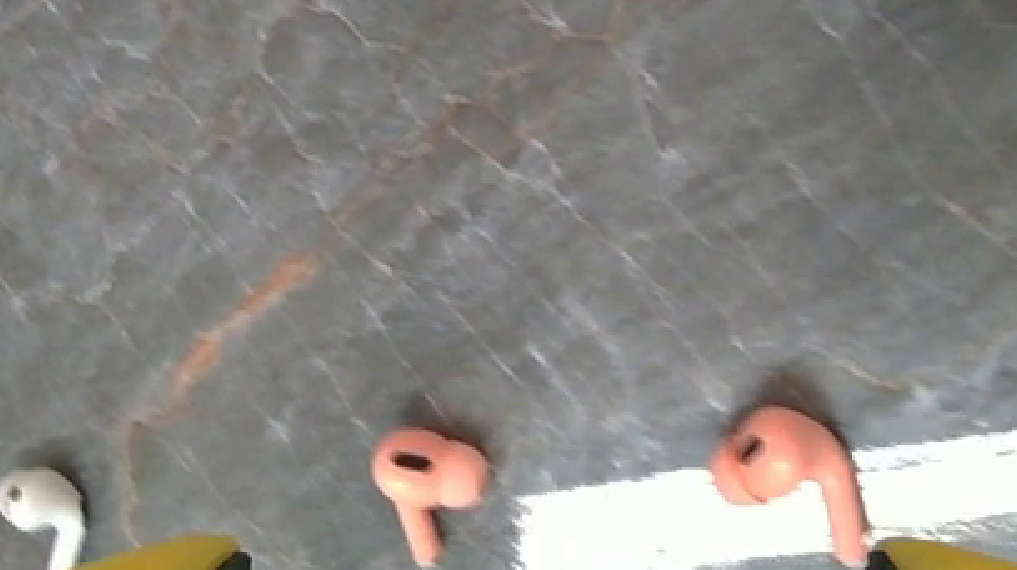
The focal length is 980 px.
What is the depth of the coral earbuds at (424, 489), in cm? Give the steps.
Physical span ≈ 1.9 cm
Edge pixels: (373, 454), (453, 509)
Span in the image = √((453 − 373)² + (509 − 454)²) = 97 px
Distance from the camera = focal length × physical span ÷ span in the image = 980 × 1.9 ÷ 97 = 19.2 cm
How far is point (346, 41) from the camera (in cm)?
19.2
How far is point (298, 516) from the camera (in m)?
0.22
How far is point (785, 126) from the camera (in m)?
0.17
